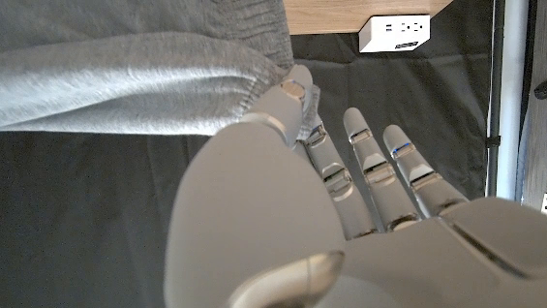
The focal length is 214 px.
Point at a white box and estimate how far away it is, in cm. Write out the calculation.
Pixel: (394, 32)
Opposite edges: (358, 35), (430, 33)
Size in pixels = √((430 - 358)² + (35 - 33)²) = 72 px
Real size ≈ 15.5 cm
Depth = focal length × real size / size in pixels = 214 × 15.5 / 72 = 46.1 cm
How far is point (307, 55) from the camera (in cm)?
51.5
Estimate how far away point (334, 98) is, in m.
0.531
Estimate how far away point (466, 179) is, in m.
0.582
